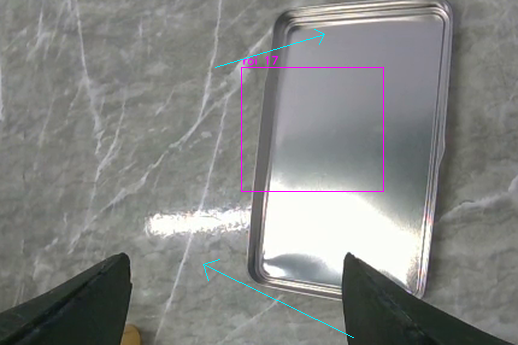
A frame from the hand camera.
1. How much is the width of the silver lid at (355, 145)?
Something like 125 mm.
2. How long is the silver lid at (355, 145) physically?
198 mm.
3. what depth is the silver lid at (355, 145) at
315 mm, roughly.
